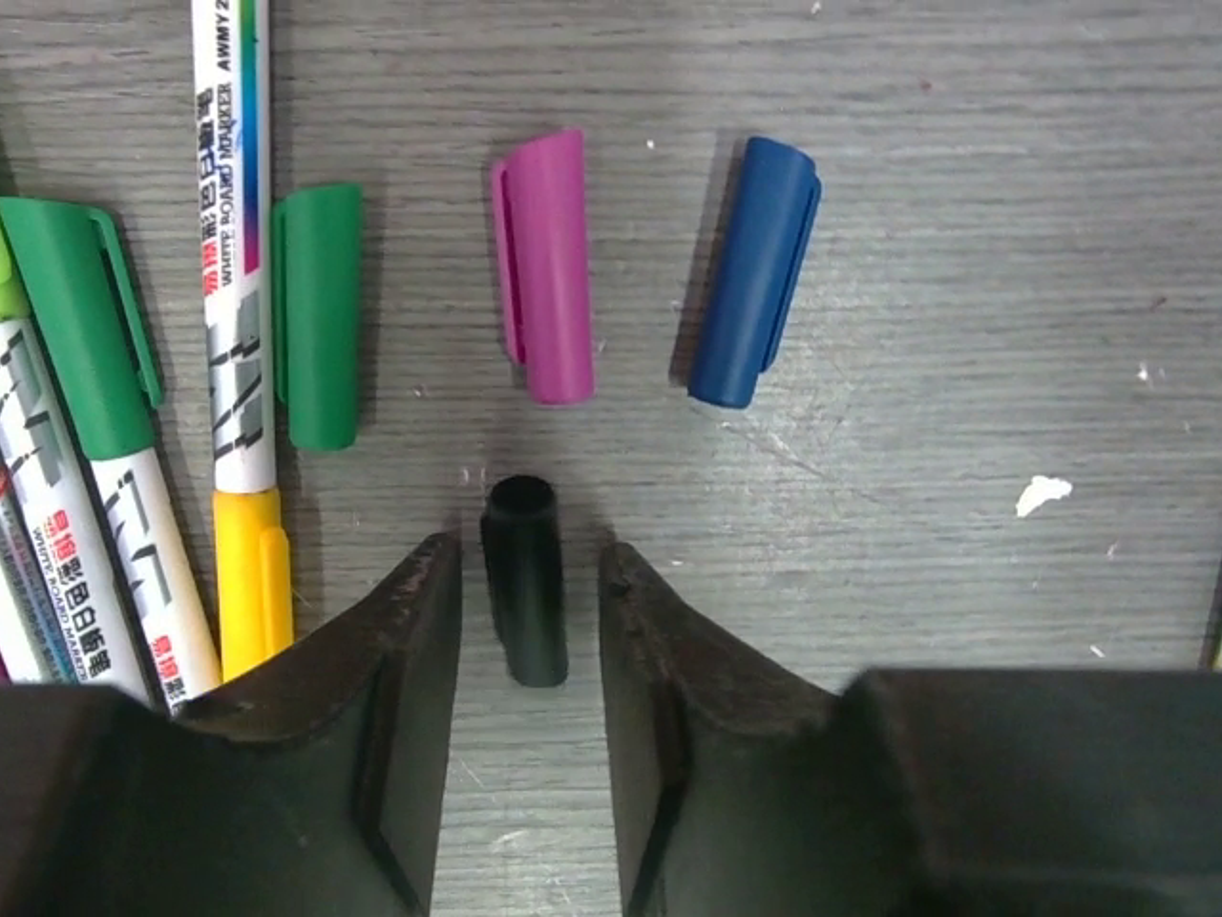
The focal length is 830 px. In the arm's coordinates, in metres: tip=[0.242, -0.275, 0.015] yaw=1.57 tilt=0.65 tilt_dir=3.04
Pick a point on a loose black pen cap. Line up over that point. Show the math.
Loose black pen cap: pixel (524, 583)
Where the gripper would land: (524, 562)
Error right in the picture ≈ -0.001 m
Error up in the picture ≈ -0.001 m
Picture right, in the arm's axes = (cos(yaw), sin(yaw)) = (cos(1.57), sin(1.57)) = (0.001, 1.000)
Picture up, in the arm's axes = (-sin(yaw), cos(yaw)) = (-1.000, 0.001)
Move = error right × picture right + error up × picture up = -0.001 × (0.001, 1.000) + (-0.001) × (-1.000, 0.001) = (0.001, -0.001) m
Target = tip + move = (0.242, -0.275) + (0.001, -0.001) = (0.243, -0.276) m
Length of the move = √(0.001² + (-0.001)²) = 0.001 m
Lined up before the move (within 0.02 m)? 0.001 < 0.02, so yes
